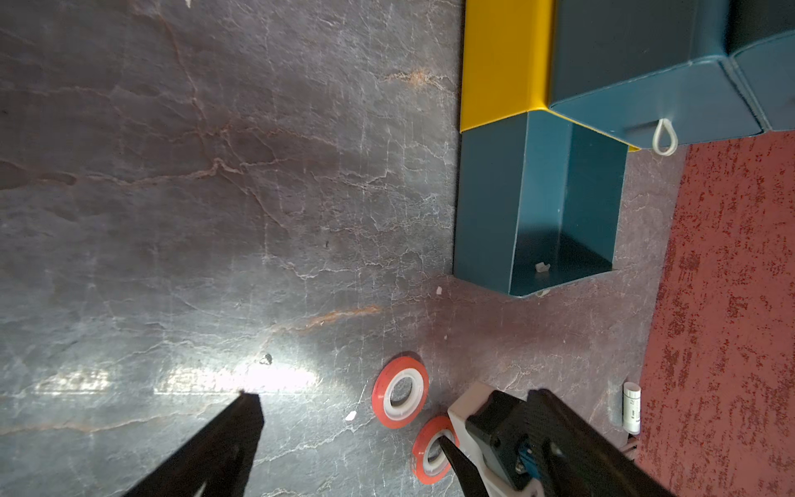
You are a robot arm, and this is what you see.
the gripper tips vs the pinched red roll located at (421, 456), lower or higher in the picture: higher
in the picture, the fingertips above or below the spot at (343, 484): above
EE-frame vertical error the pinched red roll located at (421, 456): 7.0in down
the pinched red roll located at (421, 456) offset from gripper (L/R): 0.9in to the right
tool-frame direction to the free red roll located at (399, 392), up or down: down
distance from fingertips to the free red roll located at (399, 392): 6.0in
